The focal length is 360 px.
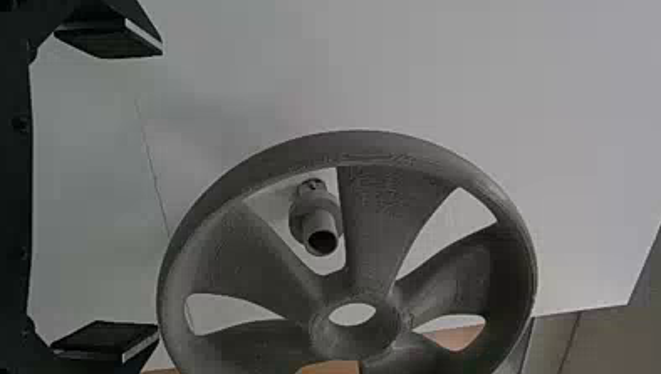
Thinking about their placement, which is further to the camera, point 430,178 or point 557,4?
point 557,4

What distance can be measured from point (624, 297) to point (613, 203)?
9.43 inches

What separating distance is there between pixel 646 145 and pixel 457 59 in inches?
13.43

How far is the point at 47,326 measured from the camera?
20.55 inches

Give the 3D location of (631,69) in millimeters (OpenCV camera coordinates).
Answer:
(399, -156, 472)

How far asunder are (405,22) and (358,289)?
12.09 inches

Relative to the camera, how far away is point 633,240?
60.9cm

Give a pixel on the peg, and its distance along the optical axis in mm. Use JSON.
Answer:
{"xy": [302, 213], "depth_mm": 409}

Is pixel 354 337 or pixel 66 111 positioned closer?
pixel 354 337

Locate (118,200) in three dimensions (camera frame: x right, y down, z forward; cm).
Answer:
(-26.8, 1.7, 45.7)

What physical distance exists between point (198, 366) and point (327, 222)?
176mm

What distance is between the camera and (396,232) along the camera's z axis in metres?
0.26

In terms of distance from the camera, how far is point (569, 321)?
1.82 metres

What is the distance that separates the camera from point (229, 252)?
26.3cm

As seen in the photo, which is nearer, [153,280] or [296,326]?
[296,326]

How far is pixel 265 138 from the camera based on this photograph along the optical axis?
0.45 meters

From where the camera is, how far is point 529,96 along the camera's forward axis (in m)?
0.47

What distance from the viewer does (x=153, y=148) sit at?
0.43 m
